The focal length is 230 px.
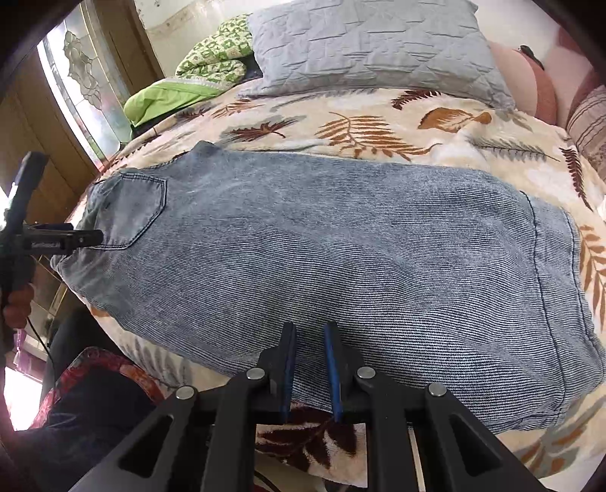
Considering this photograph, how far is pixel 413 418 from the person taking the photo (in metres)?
0.061

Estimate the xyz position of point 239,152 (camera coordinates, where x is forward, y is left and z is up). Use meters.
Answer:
(0.235, 0.078, 0.131)

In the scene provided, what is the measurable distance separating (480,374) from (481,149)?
244mm

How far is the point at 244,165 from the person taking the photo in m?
0.223

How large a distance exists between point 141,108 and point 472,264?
2.986ft

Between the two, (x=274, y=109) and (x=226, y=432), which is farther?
(x=274, y=109)

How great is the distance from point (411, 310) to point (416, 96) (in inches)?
17.82

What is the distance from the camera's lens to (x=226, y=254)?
0.159 metres

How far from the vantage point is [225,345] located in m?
0.125

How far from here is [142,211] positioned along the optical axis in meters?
0.215

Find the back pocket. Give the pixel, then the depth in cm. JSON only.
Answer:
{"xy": [133, 212], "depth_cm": 21.7}

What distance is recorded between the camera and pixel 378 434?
0.049 metres

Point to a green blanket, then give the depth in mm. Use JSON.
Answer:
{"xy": [178, 91], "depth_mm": 474}

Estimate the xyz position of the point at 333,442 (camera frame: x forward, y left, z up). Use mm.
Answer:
(100, -15, -96)

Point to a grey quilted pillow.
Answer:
(371, 49)

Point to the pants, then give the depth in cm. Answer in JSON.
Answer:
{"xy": [322, 265], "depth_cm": 14.0}

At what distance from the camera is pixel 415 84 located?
335mm

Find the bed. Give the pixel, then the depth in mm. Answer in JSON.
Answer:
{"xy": [379, 125], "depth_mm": 271}

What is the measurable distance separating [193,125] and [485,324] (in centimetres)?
62.6

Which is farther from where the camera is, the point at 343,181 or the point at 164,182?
the point at 164,182

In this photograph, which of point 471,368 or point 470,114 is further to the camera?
point 470,114

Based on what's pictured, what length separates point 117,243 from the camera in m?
0.202
